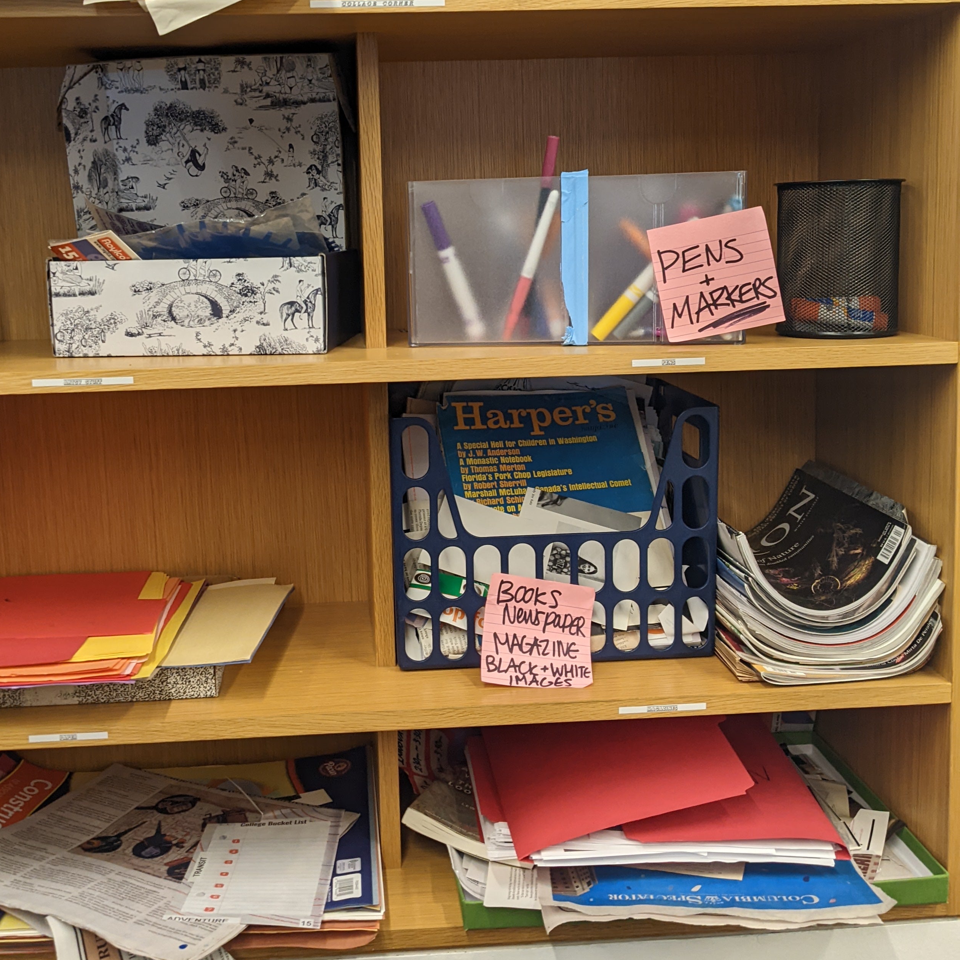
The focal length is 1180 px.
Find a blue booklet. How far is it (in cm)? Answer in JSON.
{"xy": [725, 889], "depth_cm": 94.6}
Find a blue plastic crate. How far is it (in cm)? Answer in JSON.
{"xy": [566, 550], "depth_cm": 102.4}
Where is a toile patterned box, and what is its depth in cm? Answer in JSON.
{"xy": [205, 306], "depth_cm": 97.1}
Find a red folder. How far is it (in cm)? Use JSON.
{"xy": [24, 610], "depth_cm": 107.4}
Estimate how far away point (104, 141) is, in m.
1.07
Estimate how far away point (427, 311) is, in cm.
98.4
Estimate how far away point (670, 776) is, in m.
0.99
